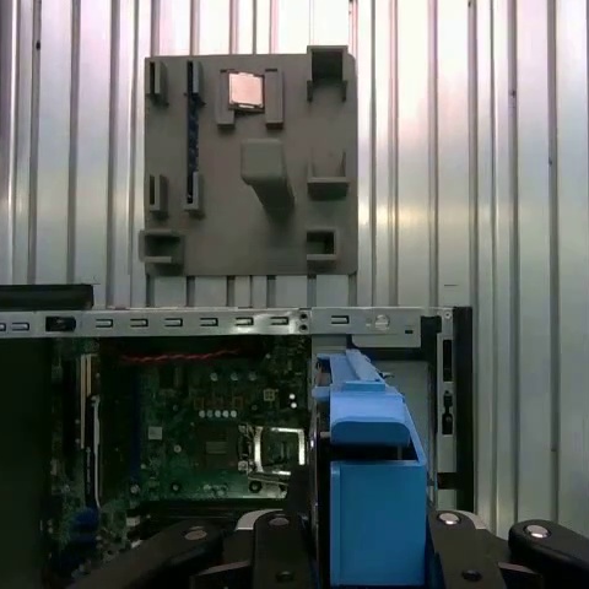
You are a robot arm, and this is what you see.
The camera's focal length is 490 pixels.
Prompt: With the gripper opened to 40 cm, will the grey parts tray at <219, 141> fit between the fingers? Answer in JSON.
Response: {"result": true}

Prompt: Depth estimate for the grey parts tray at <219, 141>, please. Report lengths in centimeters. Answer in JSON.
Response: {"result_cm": 47.5}

